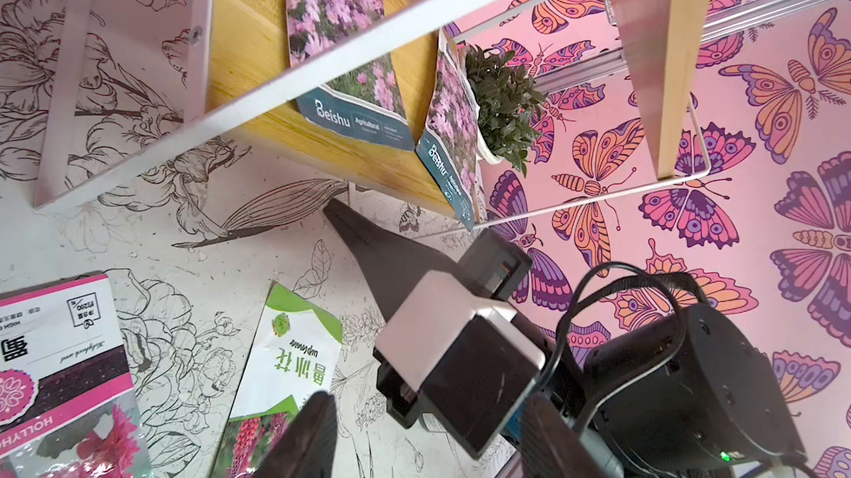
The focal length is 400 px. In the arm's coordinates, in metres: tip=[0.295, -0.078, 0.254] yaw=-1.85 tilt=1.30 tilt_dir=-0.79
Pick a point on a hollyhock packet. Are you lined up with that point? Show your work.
Hollyhock packet: pixel (16, 451)
Spot straight below the gripper: (10, 427)
Error right in the picture ≈ 0.007 m
Error up in the picture ≈ -0.009 m
Picture right, in the arm's axes = (cos(yaw), sin(yaw)) = (cos(-1.85), sin(-1.85)) = (-0.276, -0.961)
Picture up, in the arm's axes = (-sin(yaw), cos(yaw)) = (0.961, -0.276)
Move = error right × picture right + error up × picture up = 0.007 × (-0.276, -0.961) + (-0.009) × (0.961, -0.276) = (-0.011, -0.004) m
Goal = tip + move = (0.295, -0.078) + (-0.011, -0.004) = (0.284, -0.082) m
Length of the move = √((-0.011)² + (-0.004)²) = 0.012 m
Lined up (within 0.02 m)? 0.012 < 0.02, so yes
